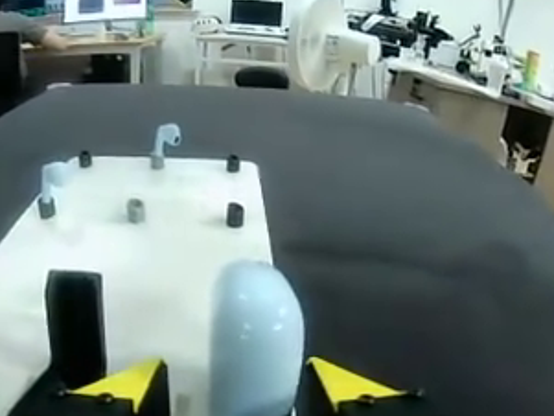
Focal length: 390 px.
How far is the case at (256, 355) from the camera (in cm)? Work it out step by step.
Actual size ≈ 2.2 cm
Edge pixels: (208, 355), (302, 355)
Apparent size = 302 - 208 = 94 px
Distance = focal length * actual size / apparent size = 390 * 2.2 / 94 = 9.1 cm
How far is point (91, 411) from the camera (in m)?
0.077
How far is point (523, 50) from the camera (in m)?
2.252
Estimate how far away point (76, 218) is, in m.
0.229
